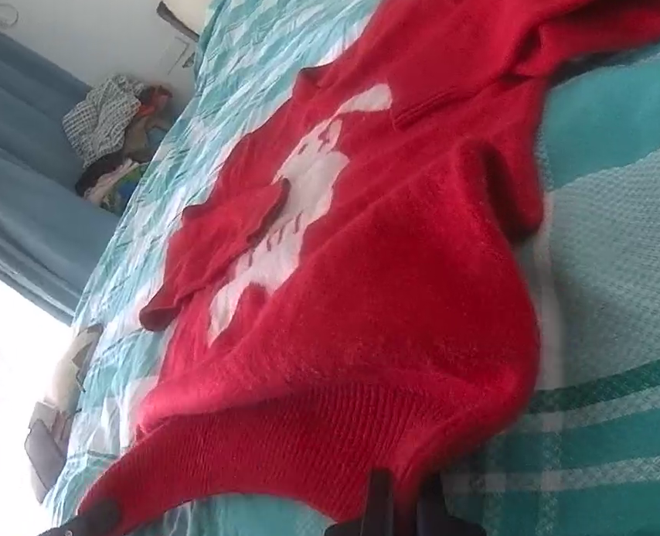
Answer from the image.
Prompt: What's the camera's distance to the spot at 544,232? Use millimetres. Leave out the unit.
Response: 147

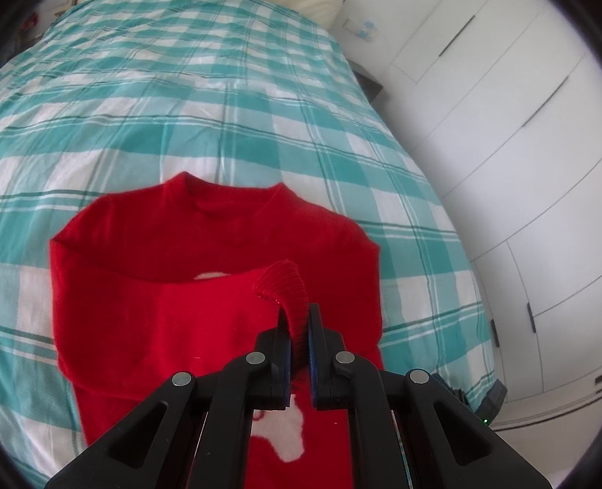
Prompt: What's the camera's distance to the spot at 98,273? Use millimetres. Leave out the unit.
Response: 167

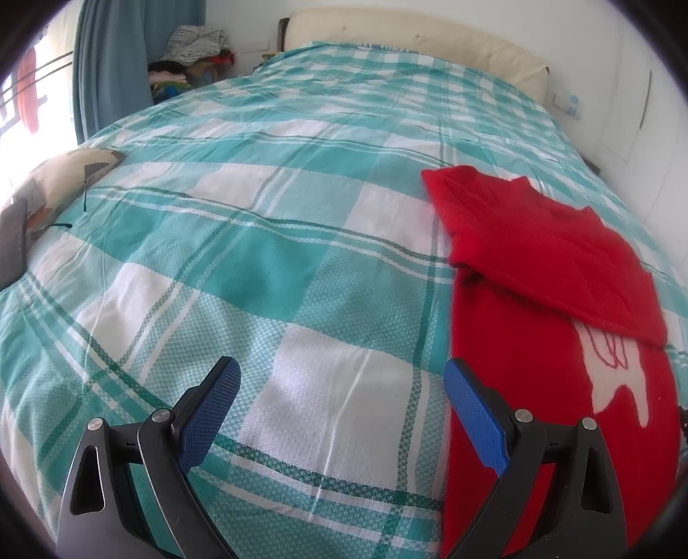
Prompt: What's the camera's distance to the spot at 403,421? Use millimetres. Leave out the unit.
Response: 114

